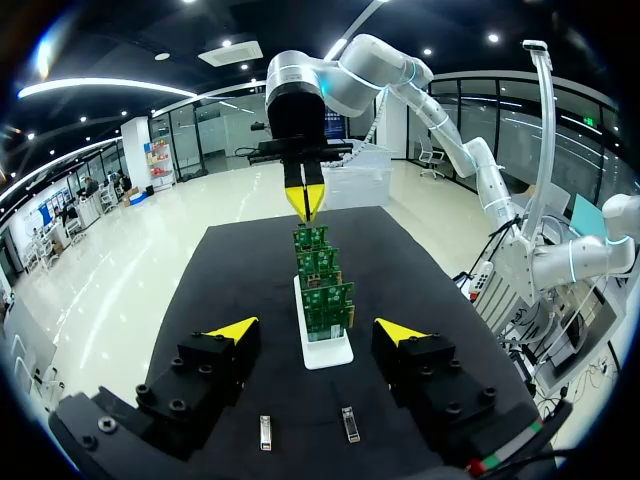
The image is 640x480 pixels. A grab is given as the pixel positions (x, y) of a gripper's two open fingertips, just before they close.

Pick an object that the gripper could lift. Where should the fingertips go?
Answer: [[296, 303], [353, 291]]

